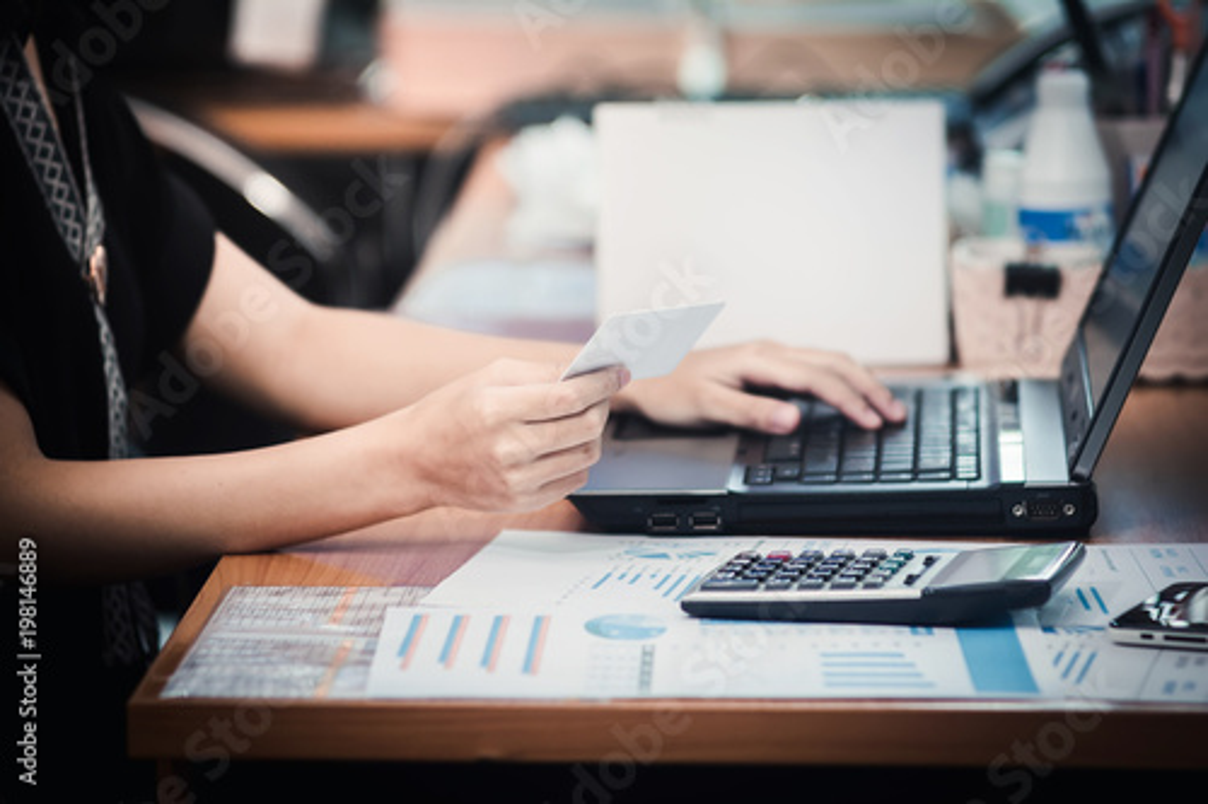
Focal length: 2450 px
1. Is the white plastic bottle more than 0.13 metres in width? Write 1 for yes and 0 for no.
0
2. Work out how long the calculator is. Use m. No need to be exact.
0.2 metres
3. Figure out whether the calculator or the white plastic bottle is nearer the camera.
The calculator
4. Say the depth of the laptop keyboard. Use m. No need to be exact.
1.3 metres
